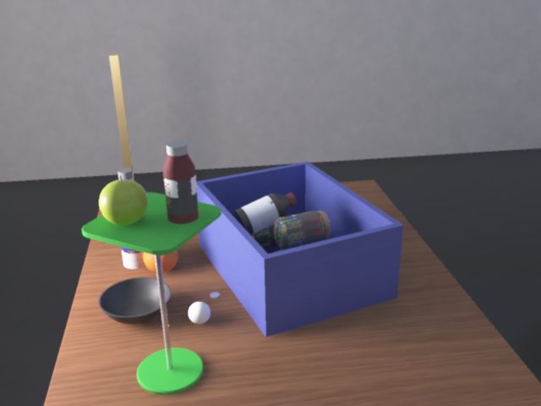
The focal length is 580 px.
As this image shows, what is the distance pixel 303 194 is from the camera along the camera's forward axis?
1491mm

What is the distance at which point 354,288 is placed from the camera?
1152mm

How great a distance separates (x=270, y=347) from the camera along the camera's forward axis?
1075 millimetres

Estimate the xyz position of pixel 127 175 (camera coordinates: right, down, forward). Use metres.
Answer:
(-0.311, -0.060, 1.260)

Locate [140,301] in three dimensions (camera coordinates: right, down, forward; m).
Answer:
(-0.270, 0.205, 1.209)

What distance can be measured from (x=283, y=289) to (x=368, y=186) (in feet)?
2.491

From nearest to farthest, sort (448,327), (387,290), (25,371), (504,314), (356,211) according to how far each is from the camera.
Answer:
(448,327) < (387,290) < (356,211) < (25,371) < (504,314)

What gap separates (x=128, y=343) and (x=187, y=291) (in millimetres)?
195

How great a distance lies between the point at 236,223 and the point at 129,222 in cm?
33.6

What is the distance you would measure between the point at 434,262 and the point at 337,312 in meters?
0.318

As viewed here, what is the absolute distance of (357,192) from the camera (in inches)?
67.50

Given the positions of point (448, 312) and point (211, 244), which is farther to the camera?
point (211, 244)

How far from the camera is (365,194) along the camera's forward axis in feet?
5.585

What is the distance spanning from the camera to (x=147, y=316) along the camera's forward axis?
111.0 centimetres

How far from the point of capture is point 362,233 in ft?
3.648

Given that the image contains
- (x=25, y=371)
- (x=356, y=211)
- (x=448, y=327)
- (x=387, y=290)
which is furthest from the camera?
(x=25, y=371)

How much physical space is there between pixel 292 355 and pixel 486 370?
1.111ft

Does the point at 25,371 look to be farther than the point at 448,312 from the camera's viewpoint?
Yes

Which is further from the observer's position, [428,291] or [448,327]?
[428,291]

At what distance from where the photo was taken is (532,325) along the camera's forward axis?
8.572 feet

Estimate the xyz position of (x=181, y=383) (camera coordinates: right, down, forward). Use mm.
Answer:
(-150, 304, 979)

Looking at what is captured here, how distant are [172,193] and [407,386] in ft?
1.670

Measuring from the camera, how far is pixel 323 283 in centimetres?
111.2
